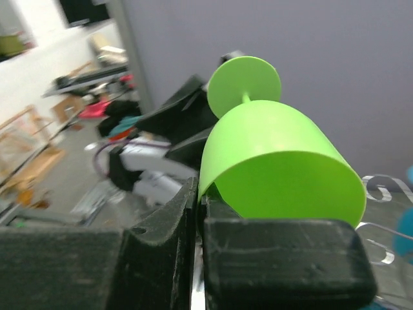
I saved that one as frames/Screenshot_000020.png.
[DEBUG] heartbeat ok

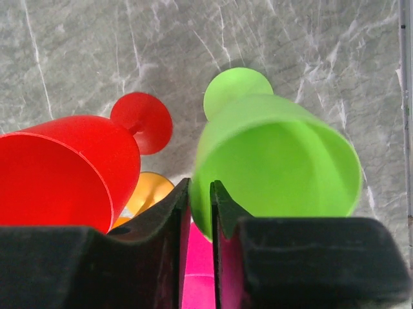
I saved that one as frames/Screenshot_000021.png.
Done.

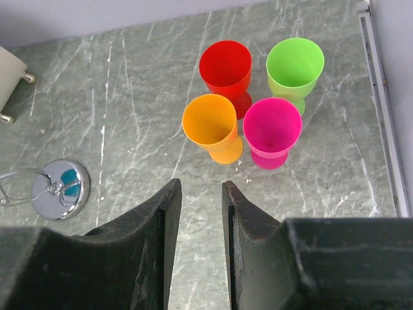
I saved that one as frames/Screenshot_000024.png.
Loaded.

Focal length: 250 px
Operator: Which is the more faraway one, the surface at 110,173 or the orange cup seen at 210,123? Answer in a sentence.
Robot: I think the surface at 110,173.
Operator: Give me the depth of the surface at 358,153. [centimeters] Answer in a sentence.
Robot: It's roughly 48.4 cm from the lens.
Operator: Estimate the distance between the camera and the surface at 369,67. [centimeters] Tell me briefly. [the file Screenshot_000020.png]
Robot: Looks like 60.1 cm.
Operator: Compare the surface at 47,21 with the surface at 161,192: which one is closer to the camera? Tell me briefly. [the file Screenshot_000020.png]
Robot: Should be the surface at 161,192.
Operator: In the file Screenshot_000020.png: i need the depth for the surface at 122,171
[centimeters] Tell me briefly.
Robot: Around 56.1 cm.
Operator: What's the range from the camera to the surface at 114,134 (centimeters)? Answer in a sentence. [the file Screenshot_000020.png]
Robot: It's roughly 110.4 cm from the lens.
